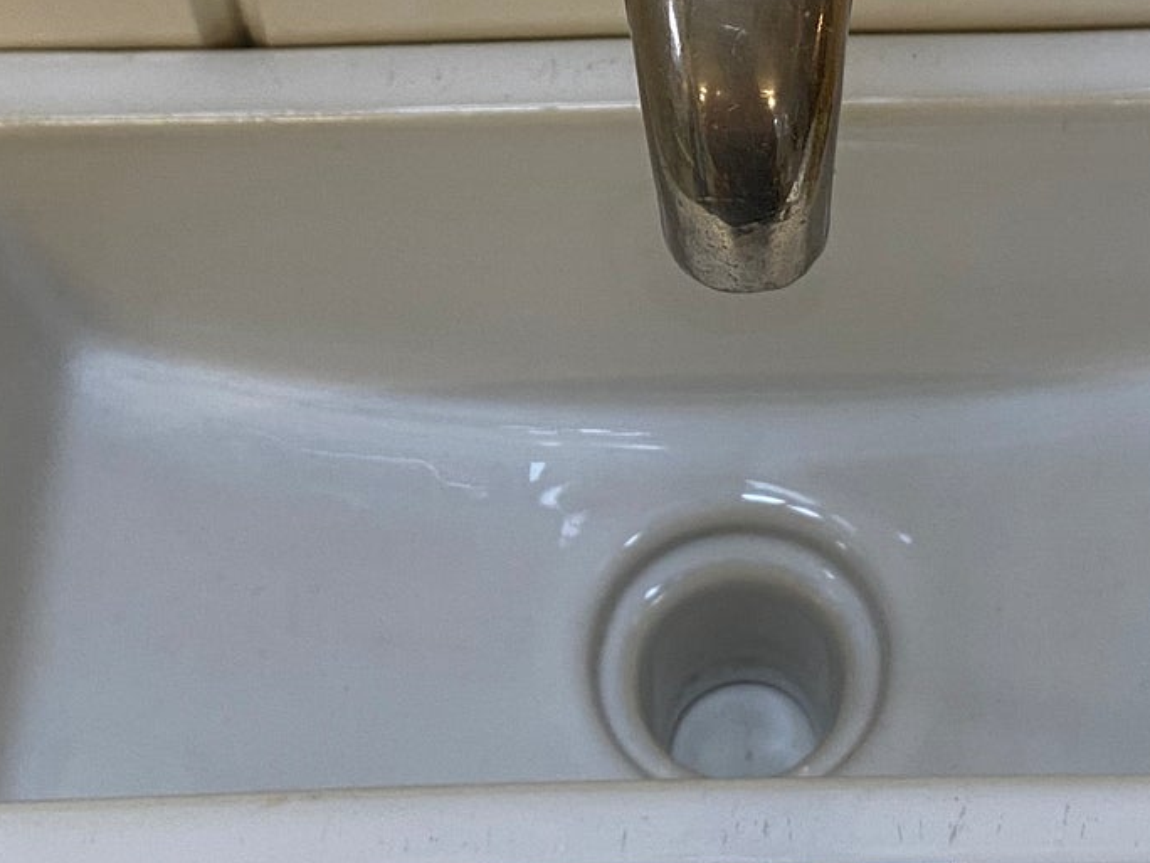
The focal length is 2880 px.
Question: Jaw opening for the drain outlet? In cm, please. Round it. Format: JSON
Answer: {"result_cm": 5}

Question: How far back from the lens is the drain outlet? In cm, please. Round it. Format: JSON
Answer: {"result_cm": 49}

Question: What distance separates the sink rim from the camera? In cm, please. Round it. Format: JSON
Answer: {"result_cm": 37}

